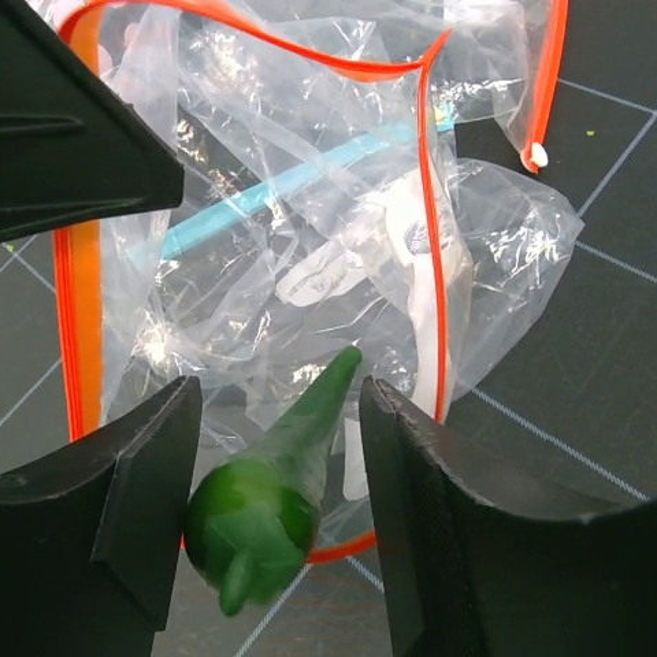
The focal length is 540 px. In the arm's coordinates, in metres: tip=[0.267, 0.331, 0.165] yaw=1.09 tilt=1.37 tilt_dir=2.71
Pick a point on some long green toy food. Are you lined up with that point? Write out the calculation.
Long green toy food: pixel (253, 509)
Going straight down, the gripper lands at: (349, 492)
Offset right in the image ~ 0.002 m
Offset up in the image ~ -0.036 m
Image right, in the arm's axes = (cos(yaw), sin(yaw)) = (cos(1.09), sin(1.09)) = (0.462, 0.887)
Image up, in the arm's axes = (-sin(yaw), cos(yaw)) = (-0.887, 0.462)
Move = offset right * image right + offset up * image up = 0.002 * (0.462, 0.887) + (-0.036) * (-0.887, 0.462) = (0.033, -0.015) m
Target = tip + move = (0.267, 0.331) + (0.033, -0.015) = (0.300, 0.316) m
Length of the move = sqrt(0.033**2 + (-0.015)**2) = 0.036 m
Lined up (within 0.02 m)? 0.036 >= 0.02, so no
